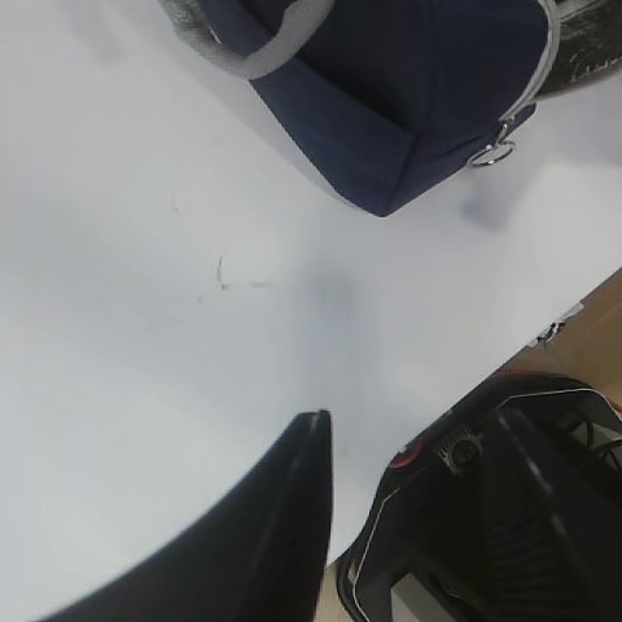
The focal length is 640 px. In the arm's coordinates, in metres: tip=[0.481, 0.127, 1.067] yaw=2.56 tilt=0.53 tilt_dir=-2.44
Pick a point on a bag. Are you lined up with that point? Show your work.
Bag: at (395, 93)
Spot straight below the gripper: (327, 402)
Error right in the image ≈ 0.016 m
Error up in the image ≈ 0.135 m
Image right, in the arm's axes = (cos(yaw), sin(yaw)) = (cos(2.56), sin(2.56)) = (-0.836, 0.549)
Image up, in the arm's axes = (-sin(yaw), cos(yaw)) = (-0.549, -0.836)
Move = error right × image right + error up × image up = 0.016 × (-0.836, 0.549) + 0.135 × (-0.549, -0.836) = (-0.087, -0.104) m
Target = tip + move = (0.481, 0.127) + (-0.087, -0.104) = (0.394, 0.023) m
Length of the move = √((-0.087)² + (-0.104)²) = 0.136 m
Lined up (within 0.02 m)? 0.136 ≥ 0.02, so no
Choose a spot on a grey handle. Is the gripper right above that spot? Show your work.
Grey handle: at (298, 25)
Spot straight below the gripper: (327, 402)
Error right in the image ≈ -0.025 m
Error up in the image ≈ 0.150 m
Image right, in the arm's axes = (cos(yaw), sin(yaw)) = (cos(2.56), sin(2.56)) = (-0.836, 0.549)
Image up, in the arm's axes = (-sin(yaw), cos(yaw)) = (-0.549, -0.836)
Move = error right × image right + error up × image up = -0.025 × (-0.836, 0.549) + 0.150 × (-0.549, -0.836) = (-0.061, -0.139) m
Target = tip + move = (0.481, 0.127) + (-0.061, -0.139) = (0.420, -0.012) m
Length of the move = √((-0.061)² + (-0.139)²) = 0.152 m
Lined up (within 0.02 m)? 0.152 ≥ 0.02, so no
